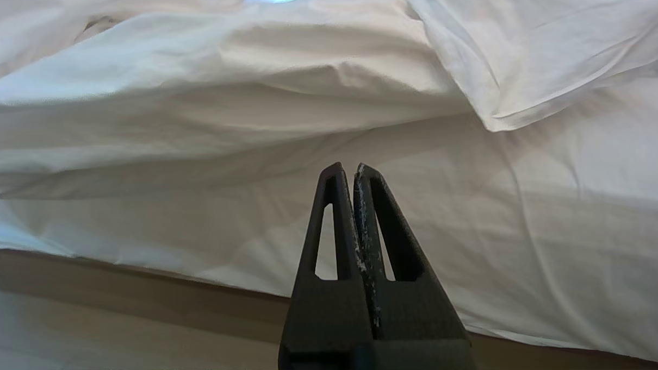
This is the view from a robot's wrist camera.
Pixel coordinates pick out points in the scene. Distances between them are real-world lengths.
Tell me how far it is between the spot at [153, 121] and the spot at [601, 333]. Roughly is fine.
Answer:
0.54 meters
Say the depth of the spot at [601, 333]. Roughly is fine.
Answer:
0.42 meters
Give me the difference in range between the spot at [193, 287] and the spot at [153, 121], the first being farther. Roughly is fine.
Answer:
0.50 meters
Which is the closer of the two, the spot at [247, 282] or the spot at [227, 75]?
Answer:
the spot at [227, 75]
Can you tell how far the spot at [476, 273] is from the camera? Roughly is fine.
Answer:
0.42 meters
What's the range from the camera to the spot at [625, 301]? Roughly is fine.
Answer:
0.39 meters
